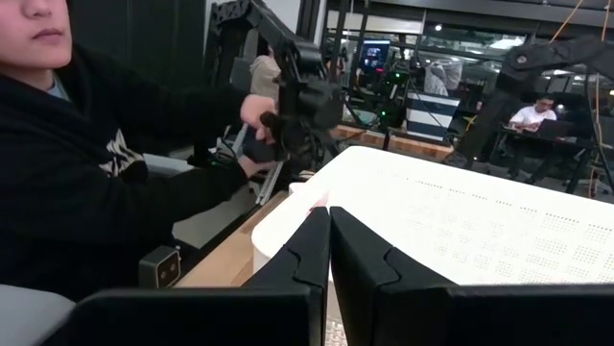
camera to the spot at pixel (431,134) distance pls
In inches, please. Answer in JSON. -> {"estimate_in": 65.8}
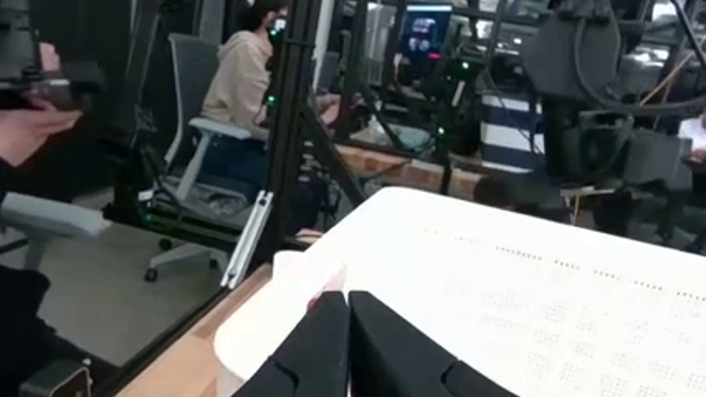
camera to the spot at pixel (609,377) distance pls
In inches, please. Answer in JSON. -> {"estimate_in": 15.9}
